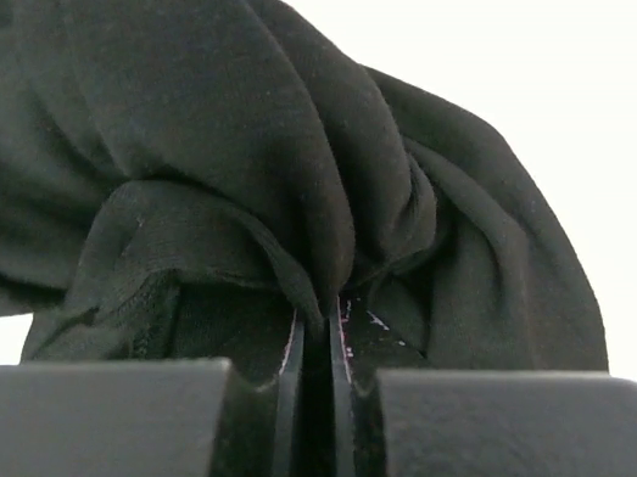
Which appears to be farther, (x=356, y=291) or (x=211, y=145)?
(x=356, y=291)

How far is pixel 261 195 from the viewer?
105 millimetres

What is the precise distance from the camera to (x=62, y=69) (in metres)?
0.11

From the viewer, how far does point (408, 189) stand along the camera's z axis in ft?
0.40

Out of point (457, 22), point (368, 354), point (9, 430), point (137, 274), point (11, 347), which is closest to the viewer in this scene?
point (9, 430)

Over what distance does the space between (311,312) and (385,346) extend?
2.2cm

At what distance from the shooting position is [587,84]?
149 millimetres

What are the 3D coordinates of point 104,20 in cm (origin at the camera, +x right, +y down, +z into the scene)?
(-4.4, -4.5, 9.6)

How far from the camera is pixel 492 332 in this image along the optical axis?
0.12 metres

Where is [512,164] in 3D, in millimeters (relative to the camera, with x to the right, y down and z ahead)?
(57, -22, 138)

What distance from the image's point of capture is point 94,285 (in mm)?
113

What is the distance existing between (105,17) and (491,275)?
0.11 meters

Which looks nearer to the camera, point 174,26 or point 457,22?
point 174,26

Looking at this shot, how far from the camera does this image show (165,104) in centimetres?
9.8

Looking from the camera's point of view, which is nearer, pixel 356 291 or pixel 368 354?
pixel 368 354

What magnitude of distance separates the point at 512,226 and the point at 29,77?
0.13 meters

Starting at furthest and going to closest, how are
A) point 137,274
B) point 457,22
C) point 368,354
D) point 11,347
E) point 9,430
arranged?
1. point 11,347
2. point 457,22
3. point 137,274
4. point 368,354
5. point 9,430

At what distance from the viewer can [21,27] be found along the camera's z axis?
108 mm

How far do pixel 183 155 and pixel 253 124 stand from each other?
0.02 meters

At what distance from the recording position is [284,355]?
83mm

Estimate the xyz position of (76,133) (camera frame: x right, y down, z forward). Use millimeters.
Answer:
(-57, -25, 111)

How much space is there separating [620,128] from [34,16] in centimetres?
17.2

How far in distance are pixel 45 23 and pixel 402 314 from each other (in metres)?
0.11
